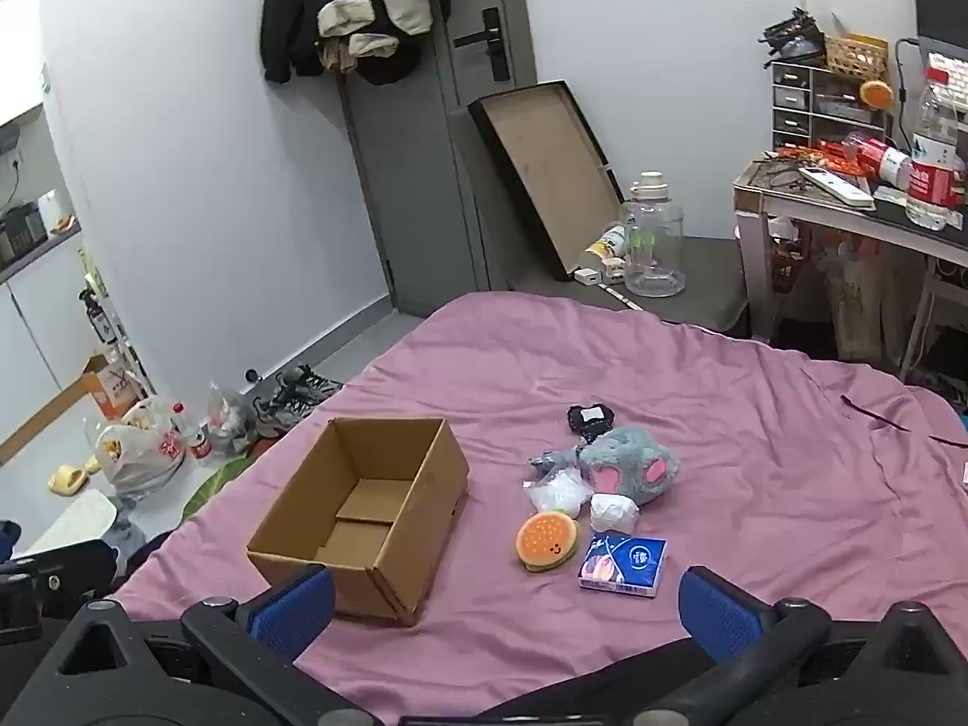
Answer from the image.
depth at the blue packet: 0.450 m
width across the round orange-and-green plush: 0.060 m
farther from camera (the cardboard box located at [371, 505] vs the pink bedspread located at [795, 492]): the cardboard box
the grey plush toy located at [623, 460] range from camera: 0.495 m
